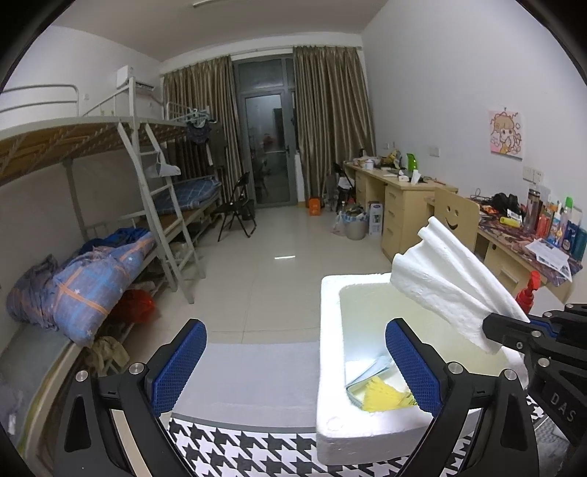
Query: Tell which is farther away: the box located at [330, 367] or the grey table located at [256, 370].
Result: Given the box located at [330, 367] and the grey table located at [256, 370], the farther one from the lens is the grey table.
